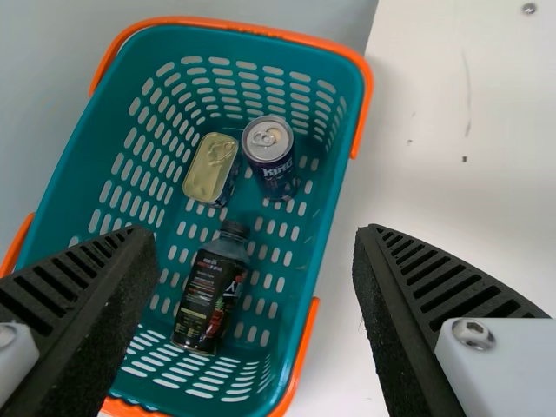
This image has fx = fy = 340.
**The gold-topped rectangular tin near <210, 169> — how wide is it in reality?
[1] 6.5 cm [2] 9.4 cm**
1

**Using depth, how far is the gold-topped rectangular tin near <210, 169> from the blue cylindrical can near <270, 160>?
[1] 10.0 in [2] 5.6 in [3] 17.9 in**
2

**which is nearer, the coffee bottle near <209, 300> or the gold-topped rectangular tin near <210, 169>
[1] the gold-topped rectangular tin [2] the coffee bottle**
2

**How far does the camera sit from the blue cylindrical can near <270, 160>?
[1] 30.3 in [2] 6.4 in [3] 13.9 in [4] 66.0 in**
3

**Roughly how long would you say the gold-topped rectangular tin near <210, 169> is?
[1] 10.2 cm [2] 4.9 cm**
1

